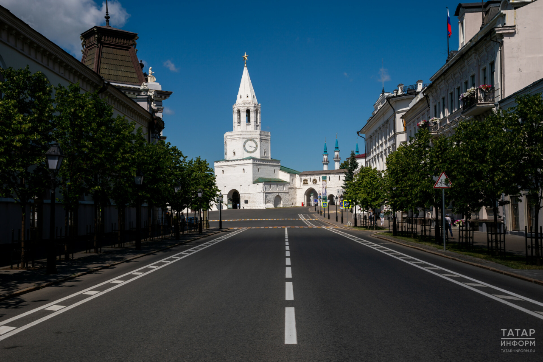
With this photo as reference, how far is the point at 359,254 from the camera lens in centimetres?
1775

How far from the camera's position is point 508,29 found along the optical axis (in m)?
27.7

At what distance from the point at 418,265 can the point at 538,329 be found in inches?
314

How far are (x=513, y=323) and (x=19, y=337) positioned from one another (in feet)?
22.2

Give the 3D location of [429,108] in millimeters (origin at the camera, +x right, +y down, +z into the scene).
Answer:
(14807, -6837, 43531)

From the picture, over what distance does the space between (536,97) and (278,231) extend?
2777 cm

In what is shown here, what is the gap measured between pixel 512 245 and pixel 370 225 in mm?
30658

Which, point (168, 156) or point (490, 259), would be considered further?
point (168, 156)

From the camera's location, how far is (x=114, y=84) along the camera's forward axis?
152 feet

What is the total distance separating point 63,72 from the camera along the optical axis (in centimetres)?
2717

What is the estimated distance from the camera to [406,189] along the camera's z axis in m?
27.2

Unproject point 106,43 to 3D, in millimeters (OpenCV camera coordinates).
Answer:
(-17050, -14227, 47938)

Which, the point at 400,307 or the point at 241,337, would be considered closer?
the point at 241,337

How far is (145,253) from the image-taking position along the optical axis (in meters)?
19.9

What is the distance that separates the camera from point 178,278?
11.8m

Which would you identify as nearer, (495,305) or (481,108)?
(495,305)

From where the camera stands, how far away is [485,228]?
32.4 m

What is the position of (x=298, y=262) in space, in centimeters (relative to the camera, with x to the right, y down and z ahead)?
(86, 262, 1488)

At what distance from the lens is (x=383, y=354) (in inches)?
203

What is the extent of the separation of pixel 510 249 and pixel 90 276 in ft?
52.7

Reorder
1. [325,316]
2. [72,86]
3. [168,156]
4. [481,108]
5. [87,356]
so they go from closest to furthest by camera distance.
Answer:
[87,356], [325,316], [72,86], [481,108], [168,156]

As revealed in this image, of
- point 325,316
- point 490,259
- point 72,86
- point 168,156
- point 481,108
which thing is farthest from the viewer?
point 168,156

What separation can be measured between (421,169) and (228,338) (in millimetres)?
21466
